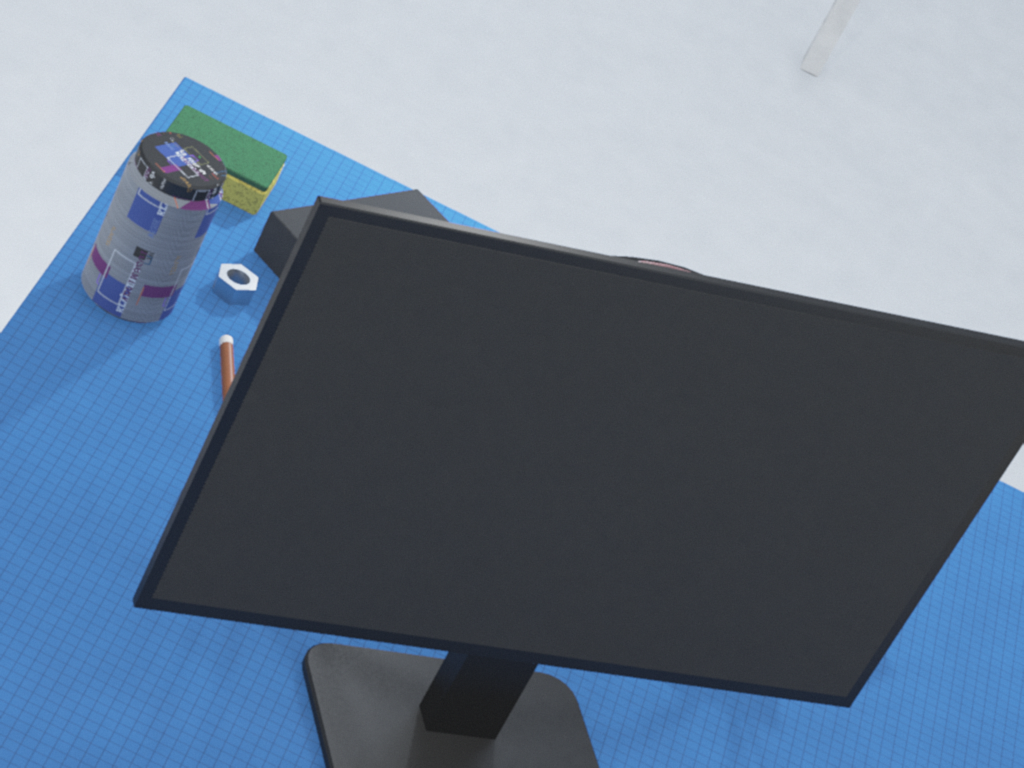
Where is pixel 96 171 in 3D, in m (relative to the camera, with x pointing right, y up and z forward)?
(-0.542, 0.277, 3.992)

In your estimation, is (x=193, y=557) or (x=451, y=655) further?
(x=451, y=655)

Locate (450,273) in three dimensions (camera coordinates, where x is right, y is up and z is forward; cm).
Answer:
(-3.8, 6.8, 188.6)

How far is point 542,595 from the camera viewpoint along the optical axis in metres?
2.094

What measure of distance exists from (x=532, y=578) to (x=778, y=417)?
0.203 meters

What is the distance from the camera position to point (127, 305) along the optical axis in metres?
2.405

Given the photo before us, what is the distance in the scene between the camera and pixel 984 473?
2.114 meters

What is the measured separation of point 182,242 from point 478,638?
0.456m

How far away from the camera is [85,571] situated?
85.55 inches

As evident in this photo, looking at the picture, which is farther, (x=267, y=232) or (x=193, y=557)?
(x=267, y=232)

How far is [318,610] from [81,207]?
1.945m

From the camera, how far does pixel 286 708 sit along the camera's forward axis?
2148mm

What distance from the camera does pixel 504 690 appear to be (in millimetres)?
2164

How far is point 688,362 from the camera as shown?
198.1 centimetres

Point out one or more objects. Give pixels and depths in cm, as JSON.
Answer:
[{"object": "pen", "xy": [226, 363], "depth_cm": 241.5}]

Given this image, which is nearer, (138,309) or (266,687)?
(266,687)

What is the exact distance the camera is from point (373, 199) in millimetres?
2624

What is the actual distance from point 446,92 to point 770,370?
2.569 meters
